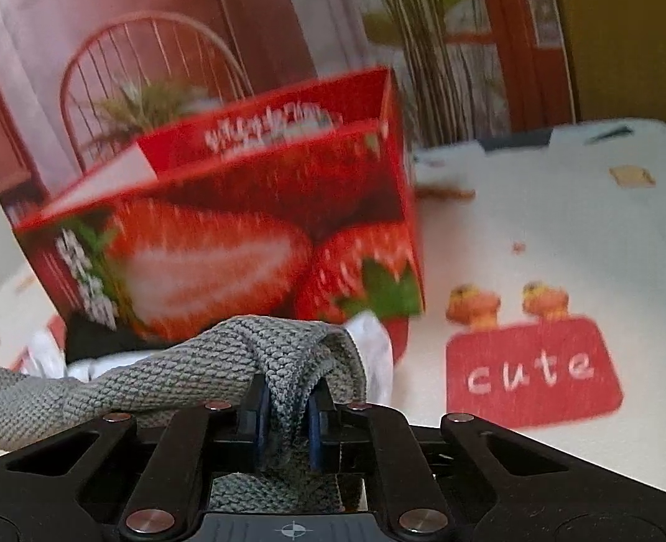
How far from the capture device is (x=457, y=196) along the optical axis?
16.77 inches

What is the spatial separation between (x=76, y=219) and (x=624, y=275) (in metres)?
0.38

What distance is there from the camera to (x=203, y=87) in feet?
2.31

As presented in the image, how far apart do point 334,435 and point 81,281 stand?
303 millimetres

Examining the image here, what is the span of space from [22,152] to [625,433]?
3.571ft

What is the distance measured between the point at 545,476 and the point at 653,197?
0.37 metres

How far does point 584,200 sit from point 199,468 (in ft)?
1.27

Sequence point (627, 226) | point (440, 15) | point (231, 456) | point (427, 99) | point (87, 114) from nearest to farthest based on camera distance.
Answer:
1. point (231, 456)
2. point (627, 226)
3. point (440, 15)
4. point (427, 99)
5. point (87, 114)

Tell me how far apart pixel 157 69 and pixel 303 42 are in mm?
256

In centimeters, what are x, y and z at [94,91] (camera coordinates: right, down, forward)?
(-43.1, -33.3, 73.0)

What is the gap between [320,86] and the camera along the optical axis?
43.2cm

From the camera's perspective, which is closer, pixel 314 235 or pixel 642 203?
pixel 314 235

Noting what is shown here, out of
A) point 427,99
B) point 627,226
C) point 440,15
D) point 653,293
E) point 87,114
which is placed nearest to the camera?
point 653,293

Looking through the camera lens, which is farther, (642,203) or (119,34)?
(119,34)

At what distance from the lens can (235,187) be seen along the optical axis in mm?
262

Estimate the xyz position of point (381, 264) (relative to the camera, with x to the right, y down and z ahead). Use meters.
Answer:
(0.029, -0.004, 0.278)

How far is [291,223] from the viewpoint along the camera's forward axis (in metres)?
0.27

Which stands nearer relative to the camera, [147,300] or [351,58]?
[147,300]

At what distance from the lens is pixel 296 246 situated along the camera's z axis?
0.914ft

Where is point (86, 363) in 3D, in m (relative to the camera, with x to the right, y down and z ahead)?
(-0.173, 0.065, 0.292)

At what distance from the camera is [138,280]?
0.31m

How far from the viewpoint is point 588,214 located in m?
0.34

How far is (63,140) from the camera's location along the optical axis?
799 millimetres
